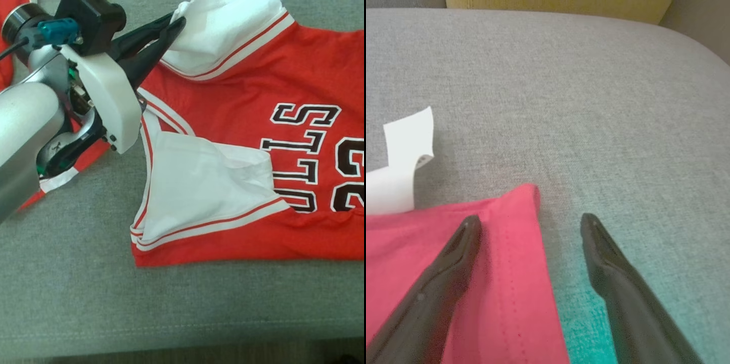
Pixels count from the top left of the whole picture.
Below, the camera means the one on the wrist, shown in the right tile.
From this vantage point, how far off is the grey seat cushion at (607, 101), in cm?
=> 16.9 centimeters.
The curled white tag at (393, 177) closer than point (549, 218)? Answer yes or no.
=> Yes.
Tell me the distance from the viewpoint to point (485, 102). Measure in cm.
=> 14.3 centimeters.
Could you estimate how far point (439, 178) is from the camera, in cm?
=> 11.0 centimeters.
Camera-to-point (423, 174) range, in cm?
=> 10.9 centimeters.
For this image, determine the depth of point (611, 157). Measure in cm.
=> 14.4 centimeters.
Does point (450, 345) or point (416, 70) sit farther from the camera?
=> Point (416, 70).
